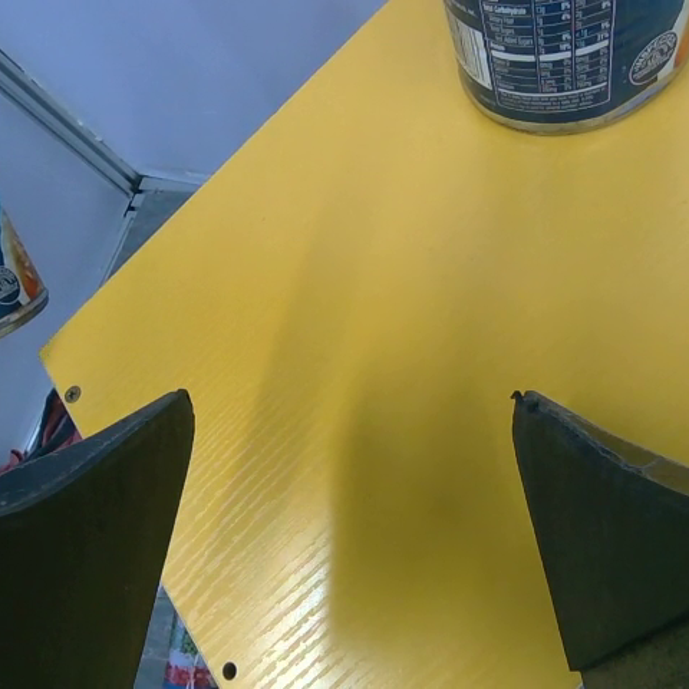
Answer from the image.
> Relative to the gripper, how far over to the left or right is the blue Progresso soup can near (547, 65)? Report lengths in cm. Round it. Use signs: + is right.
6
